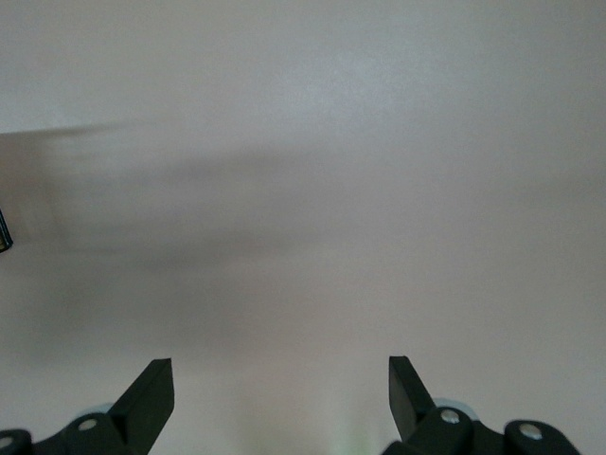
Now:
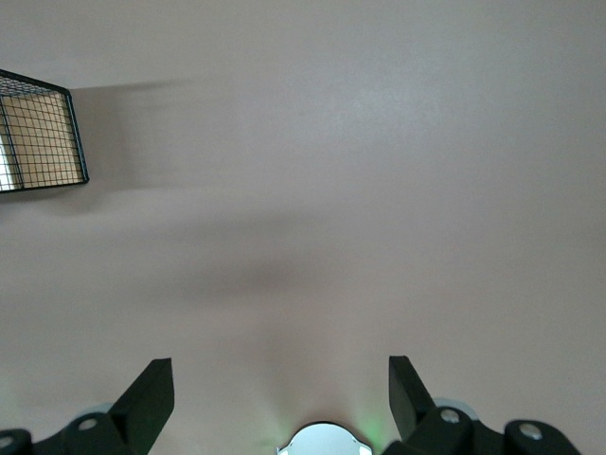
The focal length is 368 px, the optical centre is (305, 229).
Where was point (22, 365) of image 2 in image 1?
out of view
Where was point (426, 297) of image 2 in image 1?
[413, 353]
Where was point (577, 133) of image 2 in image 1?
[580, 175]
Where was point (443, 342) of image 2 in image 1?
hidden
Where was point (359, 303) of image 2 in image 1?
[339, 364]
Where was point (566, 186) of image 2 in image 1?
[566, 232]
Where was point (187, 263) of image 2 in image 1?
[141, 330]
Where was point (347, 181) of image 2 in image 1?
[323, 236]
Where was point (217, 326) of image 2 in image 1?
[182, 394]
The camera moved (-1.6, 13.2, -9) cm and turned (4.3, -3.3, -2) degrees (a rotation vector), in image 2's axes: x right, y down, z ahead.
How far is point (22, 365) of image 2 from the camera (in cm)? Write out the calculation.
Same point in image 1: out of view, so can't triangulate
Estimated depth ≈ 72.3 cm
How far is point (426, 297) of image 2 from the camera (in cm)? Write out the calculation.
Same point in image 1: (413, 353)
Lens distortion: small
Without the rotation = (413, 353) rotated by (-4.3, 3.3, 2) degrees = (435, 392)
Disparity in y = 392 - 297 = 95 px
Pixels from centre = 392 - 229 = 163 px
Depth = (focal length · move down - pixels from centre · move ahead) / disparity = (368 · 13.2 - 163 · (-9)) / 95 = (4857.6 - (-1467)) / 95 = 6324.6 / 95 = 66.6 cm
